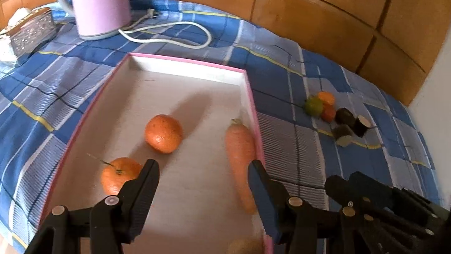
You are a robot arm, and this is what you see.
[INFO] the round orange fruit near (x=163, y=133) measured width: 4 cm
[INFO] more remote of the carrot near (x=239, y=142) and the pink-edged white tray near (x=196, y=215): the carrot
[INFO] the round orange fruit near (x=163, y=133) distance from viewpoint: 18 cm
